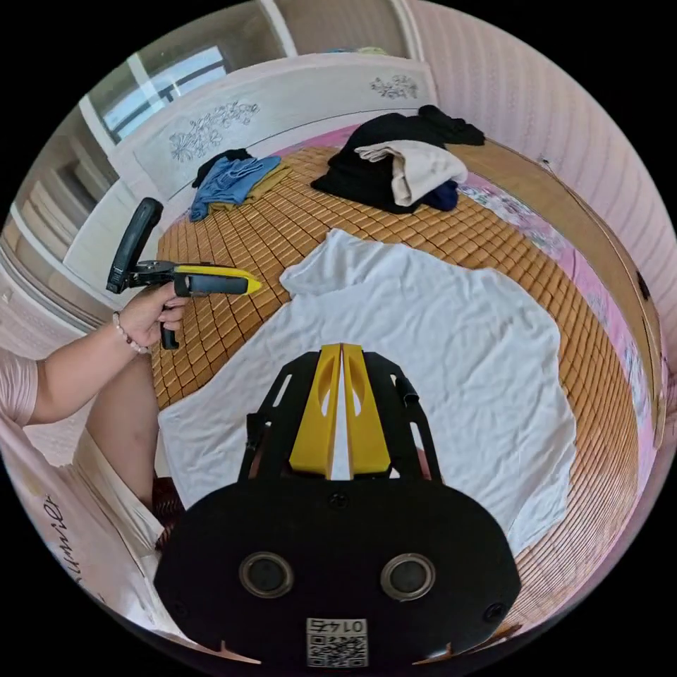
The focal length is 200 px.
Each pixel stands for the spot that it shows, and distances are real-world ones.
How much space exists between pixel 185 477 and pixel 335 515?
333 millimetres

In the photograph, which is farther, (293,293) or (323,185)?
(323,185)

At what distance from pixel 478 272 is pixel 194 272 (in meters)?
0.38

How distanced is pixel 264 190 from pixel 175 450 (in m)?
0.64

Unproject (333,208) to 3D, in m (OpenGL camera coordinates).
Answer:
(-0.014, 0.285, -0.350)

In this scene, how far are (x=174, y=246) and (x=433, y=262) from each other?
73.4 centimetres

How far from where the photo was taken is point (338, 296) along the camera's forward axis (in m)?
0.27

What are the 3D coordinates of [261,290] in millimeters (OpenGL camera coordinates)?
(-128, 91, -300)

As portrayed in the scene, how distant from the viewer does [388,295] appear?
0.850 ft

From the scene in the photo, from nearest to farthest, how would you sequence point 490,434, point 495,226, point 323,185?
point 490,434 < point 495,226 < point 323,185

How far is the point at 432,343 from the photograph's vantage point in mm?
231

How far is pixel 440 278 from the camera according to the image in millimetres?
254

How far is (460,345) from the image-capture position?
223mm

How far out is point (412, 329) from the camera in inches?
9.48

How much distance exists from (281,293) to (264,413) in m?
0.25

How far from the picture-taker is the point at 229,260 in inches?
13.75

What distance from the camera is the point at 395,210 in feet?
1.01

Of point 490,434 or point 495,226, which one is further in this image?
point 495,226

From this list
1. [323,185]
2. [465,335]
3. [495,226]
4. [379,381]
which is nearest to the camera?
[379,381]

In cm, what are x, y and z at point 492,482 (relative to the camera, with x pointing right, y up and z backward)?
(18.2, -16.2, -15.9)

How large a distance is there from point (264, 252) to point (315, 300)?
171 millimetres

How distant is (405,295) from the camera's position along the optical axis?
256 mm

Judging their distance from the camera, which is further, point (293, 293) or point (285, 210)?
point (285, 210)
